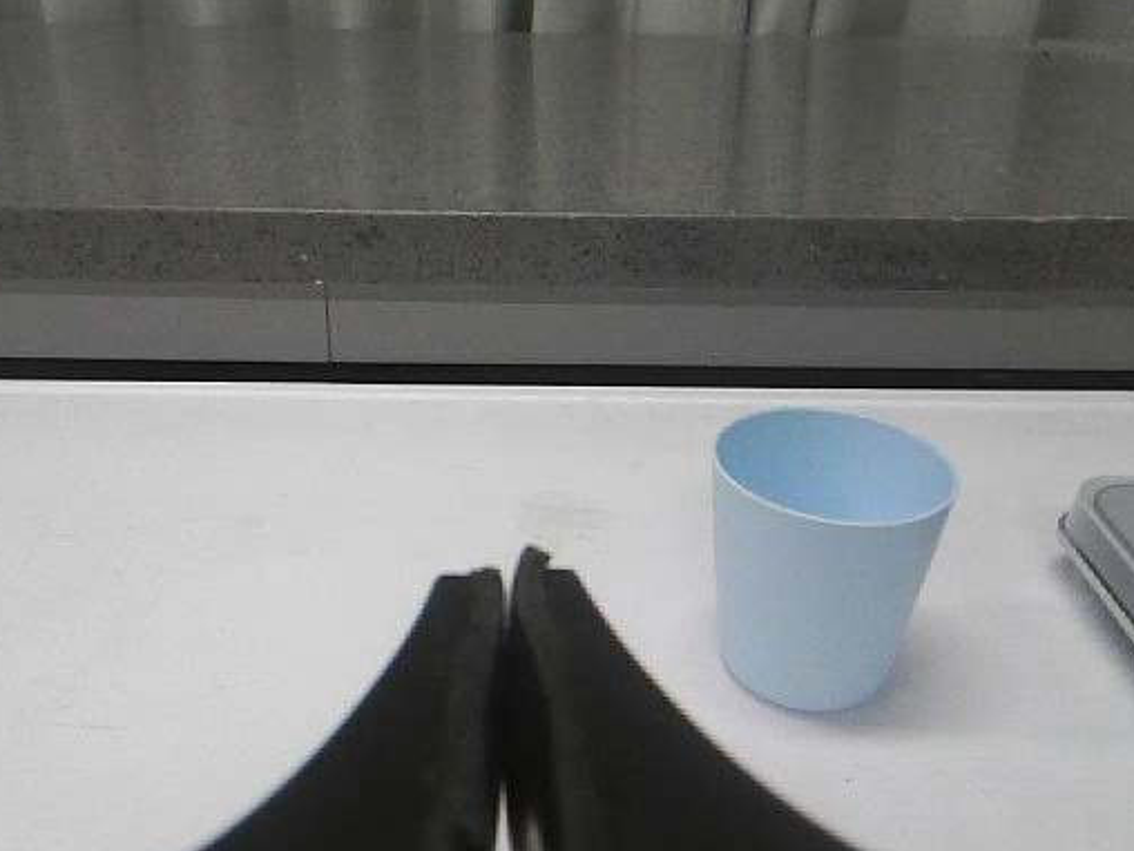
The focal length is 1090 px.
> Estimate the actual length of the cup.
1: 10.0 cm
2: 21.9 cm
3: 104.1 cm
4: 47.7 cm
1
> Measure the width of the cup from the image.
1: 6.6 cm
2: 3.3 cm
1
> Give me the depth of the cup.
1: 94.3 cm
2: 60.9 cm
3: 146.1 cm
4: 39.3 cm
4
